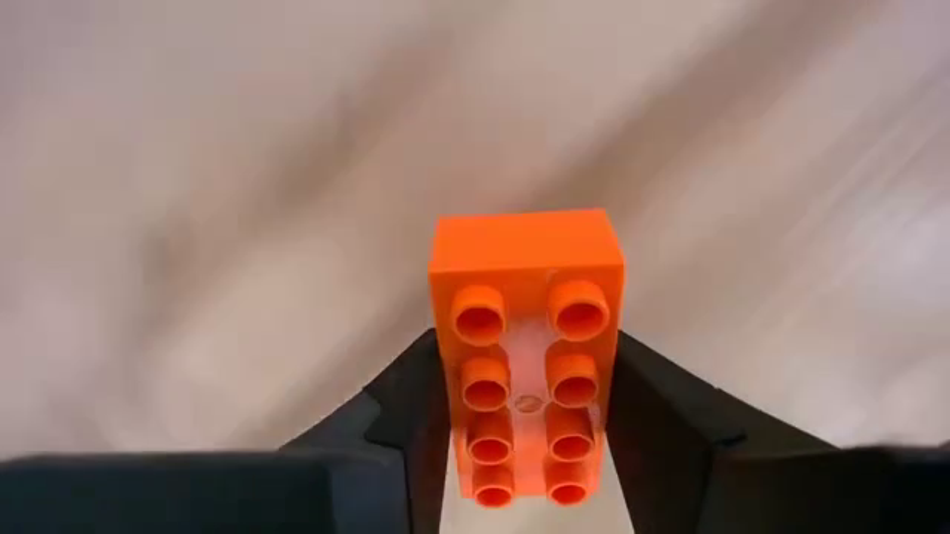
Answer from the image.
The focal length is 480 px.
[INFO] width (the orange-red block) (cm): 3
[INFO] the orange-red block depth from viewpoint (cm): 8
